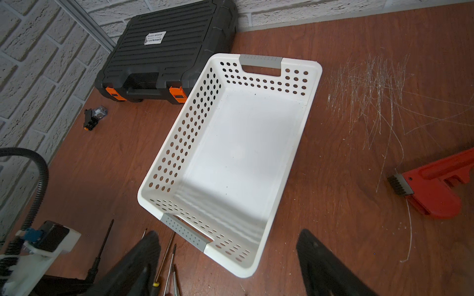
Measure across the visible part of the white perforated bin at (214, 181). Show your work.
Physical size ≈ 29.7 cm
Opposite edges: (193, 244), (255, 55)
Size in pixels = √((255 - 193)² + (244 - 55)²) = 199 px
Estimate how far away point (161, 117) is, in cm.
43.3
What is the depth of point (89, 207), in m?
0.405
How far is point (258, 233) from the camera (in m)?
0.267
